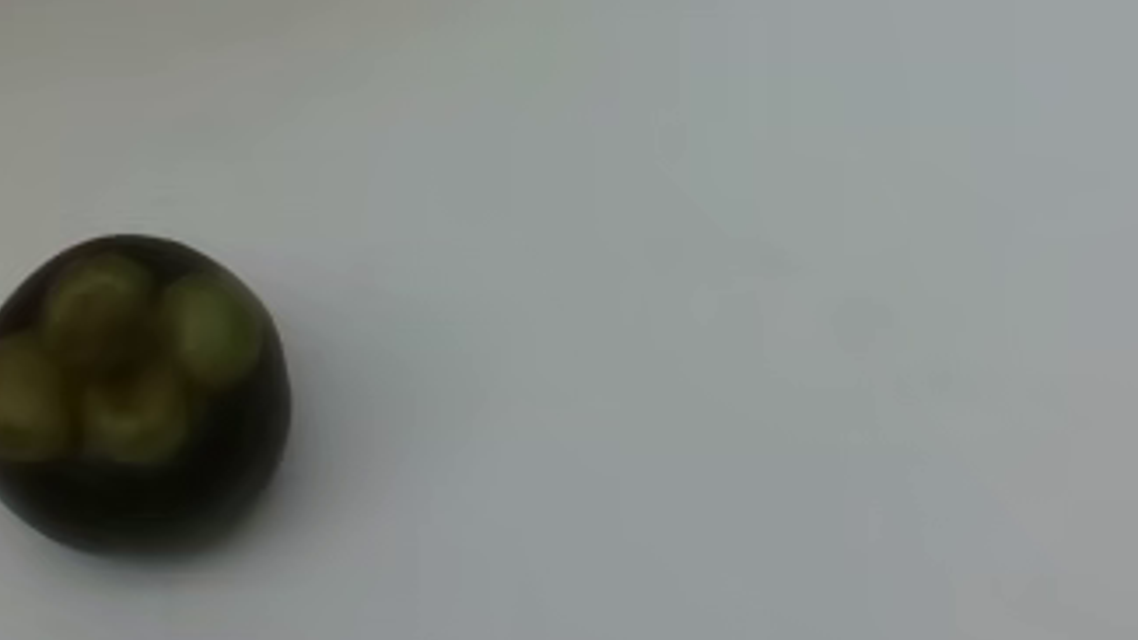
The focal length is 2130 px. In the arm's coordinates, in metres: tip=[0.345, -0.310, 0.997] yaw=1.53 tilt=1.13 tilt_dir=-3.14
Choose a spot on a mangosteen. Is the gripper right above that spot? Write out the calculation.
Mangosteen: at (131, 396)
Where the gripper would land: below the image
Offset right in the image: about -0.062 m
Offset up in the image: about 0.156 m
Image right, in the arm's axes = (cos(yaw), sin(yaw)) = (cos(1.53), sin(1.53)) = (0.041, 0.999)
Image up, in the arm's axes = (-sin(yaw), cos(yaw)) = (-0.999, 0.041)
Move = offset right * image right + offset up * image up = -0.062 * (0.041, 0.999) + 0.156 * (-0.999, 0.041) = (-0.158, -0.056) m
Target = tip + move = (0.345, -0.310) + (-0.158, -0.056) = (0.187, -0.366) m
Distance to move = sqrt((-0.158)^2 + (-0.056)^2) = 0.168 m
Lined up (within 0.02 m)? 0.168 >= 0.02, so no
